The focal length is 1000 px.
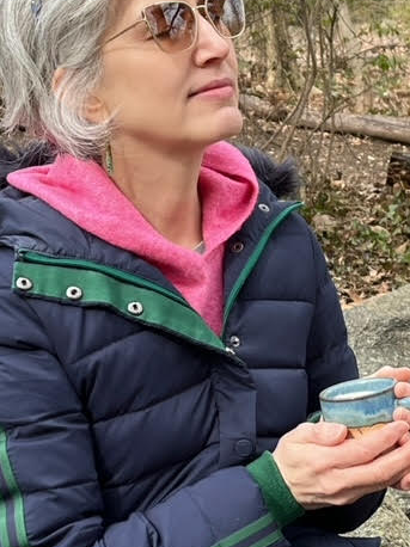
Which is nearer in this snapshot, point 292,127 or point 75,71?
point 75,71

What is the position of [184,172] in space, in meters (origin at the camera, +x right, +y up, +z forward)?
(-0.04, 0.18, 1.80)

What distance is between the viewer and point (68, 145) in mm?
1757

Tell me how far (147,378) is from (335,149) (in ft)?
26.3

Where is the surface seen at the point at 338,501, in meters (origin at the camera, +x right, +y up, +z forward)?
(0.20, -0.34, 1.50)

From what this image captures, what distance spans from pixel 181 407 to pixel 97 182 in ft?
1.38

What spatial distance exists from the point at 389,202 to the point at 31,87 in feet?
19.6

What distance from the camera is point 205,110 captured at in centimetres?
170

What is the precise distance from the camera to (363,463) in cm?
148

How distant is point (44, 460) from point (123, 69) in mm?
676

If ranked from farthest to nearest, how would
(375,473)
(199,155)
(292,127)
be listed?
(292,127), (199,155), (375,473)

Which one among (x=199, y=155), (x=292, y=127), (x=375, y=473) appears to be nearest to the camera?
(x=375, y=473)

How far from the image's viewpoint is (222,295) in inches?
70.7

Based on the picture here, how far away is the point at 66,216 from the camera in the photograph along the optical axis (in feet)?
5.44

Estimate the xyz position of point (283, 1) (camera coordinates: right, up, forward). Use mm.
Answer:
(576, 1984, 7264)

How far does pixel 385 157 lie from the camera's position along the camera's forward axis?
9.65 metres

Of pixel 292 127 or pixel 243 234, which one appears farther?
pixel 292 127

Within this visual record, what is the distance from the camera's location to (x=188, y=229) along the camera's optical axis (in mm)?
1859

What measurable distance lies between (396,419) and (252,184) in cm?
59

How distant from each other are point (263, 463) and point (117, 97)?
0.67 metres

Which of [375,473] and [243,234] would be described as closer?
[375,473]

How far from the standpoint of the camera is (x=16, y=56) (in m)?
1.75

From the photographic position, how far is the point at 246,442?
165 cm
